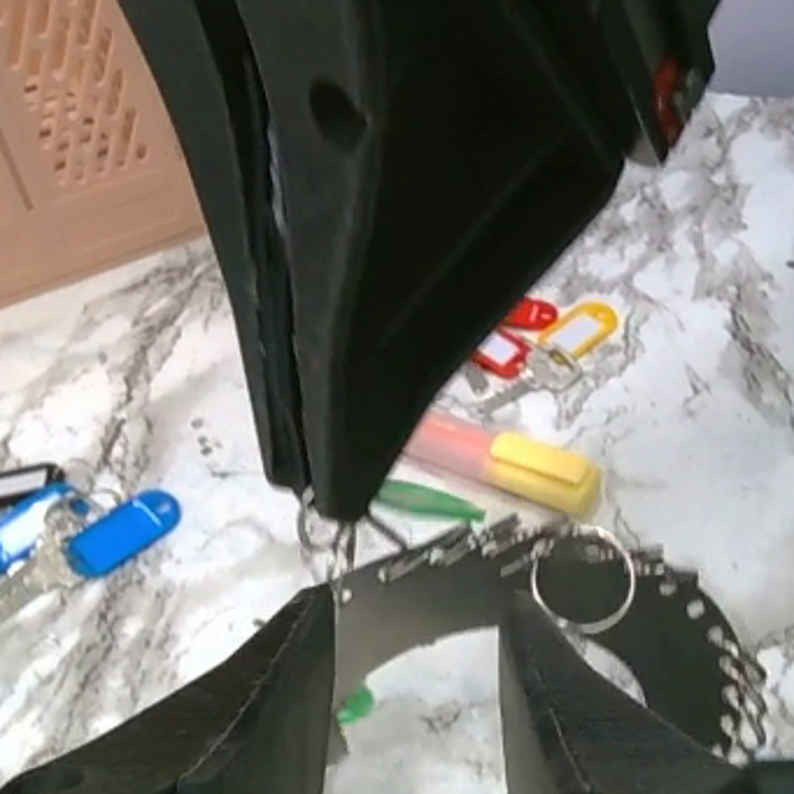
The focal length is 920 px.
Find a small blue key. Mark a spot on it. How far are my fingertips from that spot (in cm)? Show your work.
Where the fingertips would meet: at (415, 611), depth: about 14.9 cm
Small blue key: at (147, 518), depth: about 36.9 cm
Forward = object depth - fingertip depth = 36.9 - 14.9 = 22.0 cm
Right of the fingertips: about -11.9 cm
Down from the fingertips: about -1.0 cm
Distance = sqrt(forward^2 + right^2 + down^2) = sqrt(22.0^2 + (-11.9)^2 + (-1.0)^2) = 25.0 cm
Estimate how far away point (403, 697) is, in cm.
31.9
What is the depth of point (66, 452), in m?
0.402
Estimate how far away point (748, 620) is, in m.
0.334
